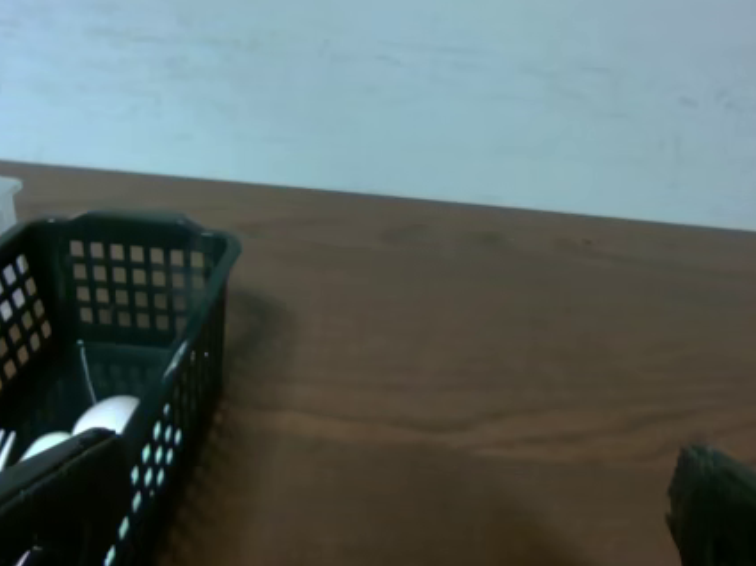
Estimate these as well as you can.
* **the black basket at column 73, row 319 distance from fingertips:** 0.33 meters
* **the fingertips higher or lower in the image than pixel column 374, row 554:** higher
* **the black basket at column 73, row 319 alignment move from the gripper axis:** left: 0.20 meters / down: 0.10 meters
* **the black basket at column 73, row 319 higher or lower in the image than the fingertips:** higher
